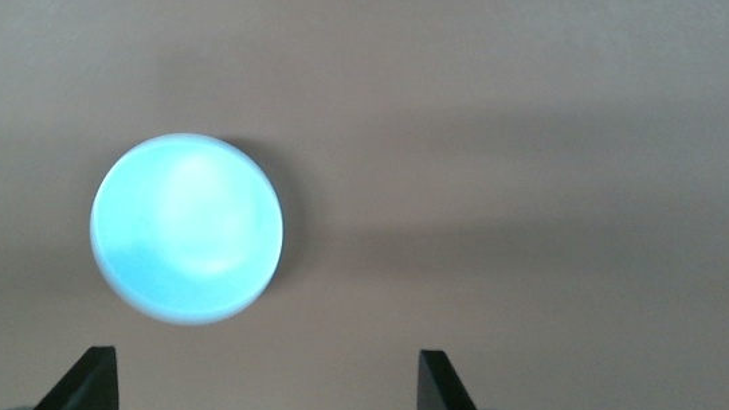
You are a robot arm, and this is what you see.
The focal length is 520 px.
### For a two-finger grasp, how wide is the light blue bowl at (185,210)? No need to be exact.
12 centimeters

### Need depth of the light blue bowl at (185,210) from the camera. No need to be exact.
36 centimeters

